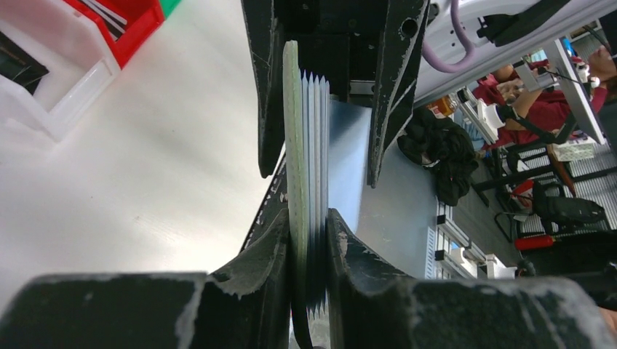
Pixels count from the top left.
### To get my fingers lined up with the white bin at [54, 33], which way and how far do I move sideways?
11.7 inches to the left

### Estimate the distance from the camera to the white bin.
Approx. 14.3 inches

